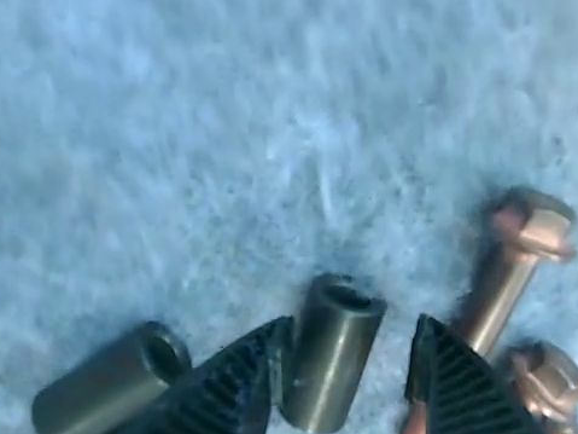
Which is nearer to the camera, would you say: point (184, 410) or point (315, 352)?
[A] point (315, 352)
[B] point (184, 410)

B

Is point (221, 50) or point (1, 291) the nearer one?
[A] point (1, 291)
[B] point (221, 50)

B

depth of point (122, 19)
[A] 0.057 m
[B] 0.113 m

B

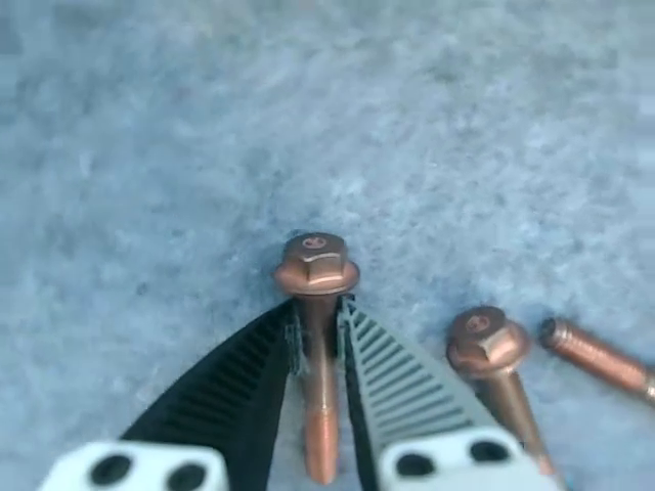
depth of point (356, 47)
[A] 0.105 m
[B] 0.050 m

A

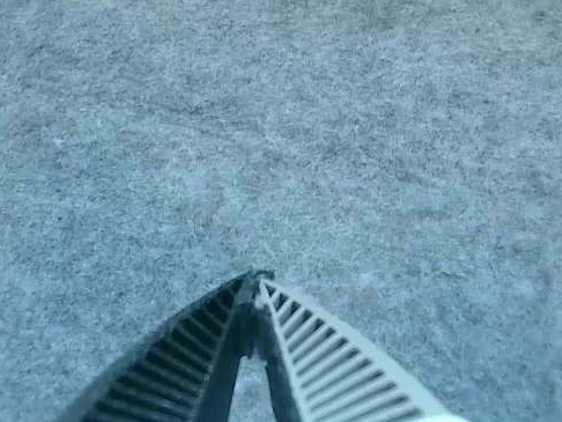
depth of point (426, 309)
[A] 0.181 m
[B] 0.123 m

A

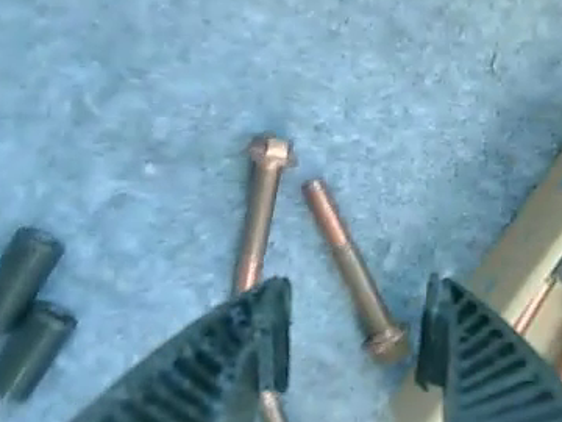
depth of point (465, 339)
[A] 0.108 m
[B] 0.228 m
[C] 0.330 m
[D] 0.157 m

A

